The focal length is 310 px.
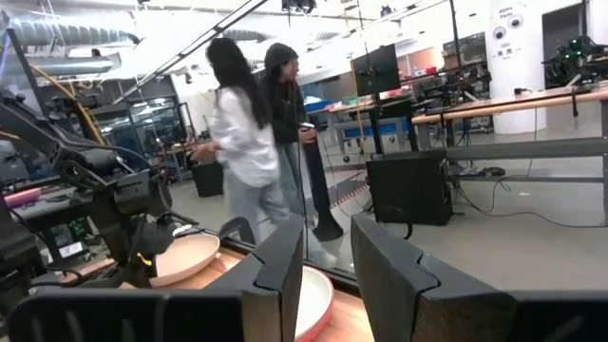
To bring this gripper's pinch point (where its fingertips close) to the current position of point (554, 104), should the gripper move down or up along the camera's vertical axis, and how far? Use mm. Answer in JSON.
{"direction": "up", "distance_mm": 467}

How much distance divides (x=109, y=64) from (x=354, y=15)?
3.885 m

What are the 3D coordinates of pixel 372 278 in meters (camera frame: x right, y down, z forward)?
(0.020, 0.029, 0.083)

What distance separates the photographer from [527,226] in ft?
6.870

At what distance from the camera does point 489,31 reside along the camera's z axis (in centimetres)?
344.3

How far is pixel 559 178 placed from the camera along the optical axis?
2346 mm

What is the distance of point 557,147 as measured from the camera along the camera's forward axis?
199.3 cm

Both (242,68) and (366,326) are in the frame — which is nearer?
(366,326)

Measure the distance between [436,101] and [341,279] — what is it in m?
2.729

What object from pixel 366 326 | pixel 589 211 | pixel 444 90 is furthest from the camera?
pixel 444 90

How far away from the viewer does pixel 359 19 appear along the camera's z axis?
4.618 m

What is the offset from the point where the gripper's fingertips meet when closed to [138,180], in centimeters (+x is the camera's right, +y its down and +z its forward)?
(-27.4, -0.7, 38.4)

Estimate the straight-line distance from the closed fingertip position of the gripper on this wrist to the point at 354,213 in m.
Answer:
2.902

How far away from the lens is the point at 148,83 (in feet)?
17.200

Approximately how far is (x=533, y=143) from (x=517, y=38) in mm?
1933

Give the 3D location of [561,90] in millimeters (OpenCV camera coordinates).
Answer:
(1835, -576, 2128)

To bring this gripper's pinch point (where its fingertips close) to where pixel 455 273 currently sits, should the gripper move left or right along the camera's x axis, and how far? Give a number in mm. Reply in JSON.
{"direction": "right", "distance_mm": 22}

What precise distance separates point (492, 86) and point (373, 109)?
1.594 m

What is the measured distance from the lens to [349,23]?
4729 millimetres

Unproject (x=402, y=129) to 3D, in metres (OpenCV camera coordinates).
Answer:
(1.064, -0.452, 3.210)

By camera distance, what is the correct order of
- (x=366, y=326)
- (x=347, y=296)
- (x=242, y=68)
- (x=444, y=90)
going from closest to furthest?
1. (x=366, y=326)
2. (x=347, y=296)
3. (x=242, y=68)
4. (x=444, y=90)

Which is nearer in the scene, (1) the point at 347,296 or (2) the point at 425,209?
(1) the point at 347,296

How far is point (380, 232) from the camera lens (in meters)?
0.089

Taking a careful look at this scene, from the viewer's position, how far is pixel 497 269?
1.723 meters

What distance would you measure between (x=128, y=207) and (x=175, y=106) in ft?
17.734

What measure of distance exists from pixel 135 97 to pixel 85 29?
49.48 inches

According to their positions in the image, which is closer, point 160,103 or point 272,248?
point 272,248
